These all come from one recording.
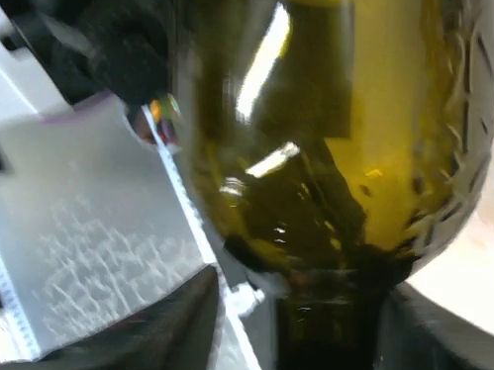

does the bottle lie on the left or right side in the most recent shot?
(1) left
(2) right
2
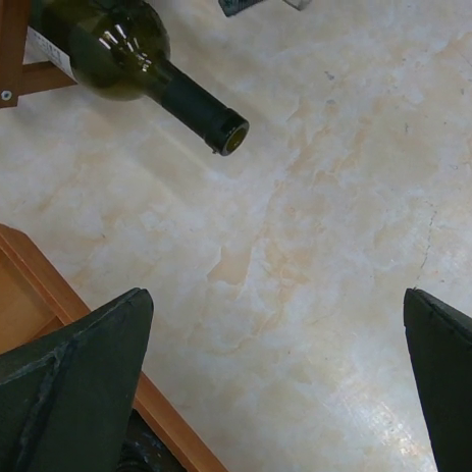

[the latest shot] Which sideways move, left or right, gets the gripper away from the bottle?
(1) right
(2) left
1
